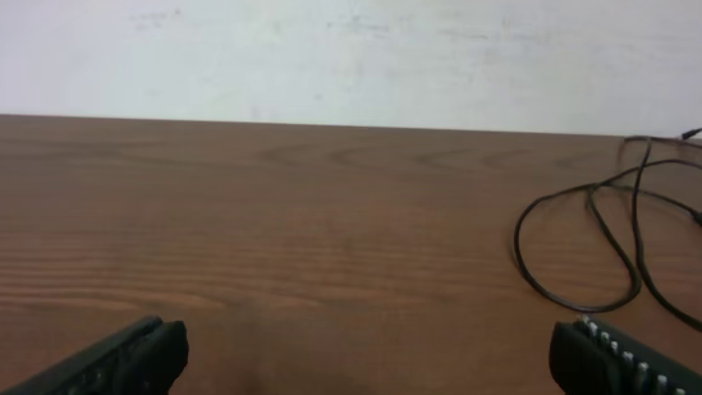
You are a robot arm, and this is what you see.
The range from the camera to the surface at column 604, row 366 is 73 mm.
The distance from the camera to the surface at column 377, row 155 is 541 mm.
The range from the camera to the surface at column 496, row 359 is 286 mm.
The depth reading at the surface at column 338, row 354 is 285 mm.
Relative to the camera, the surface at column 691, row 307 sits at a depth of 335 mm.
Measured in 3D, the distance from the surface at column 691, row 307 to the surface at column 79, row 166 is 621 mm.
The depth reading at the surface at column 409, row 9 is 534 mm.
